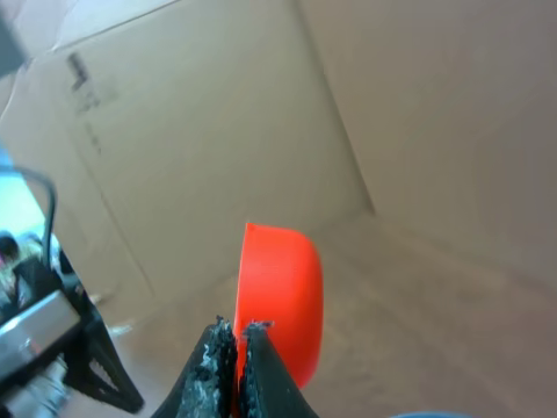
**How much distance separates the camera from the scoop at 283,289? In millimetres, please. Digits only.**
115

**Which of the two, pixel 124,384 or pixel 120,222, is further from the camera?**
pixel 120,222

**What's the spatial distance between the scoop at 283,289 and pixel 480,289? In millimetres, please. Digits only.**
566

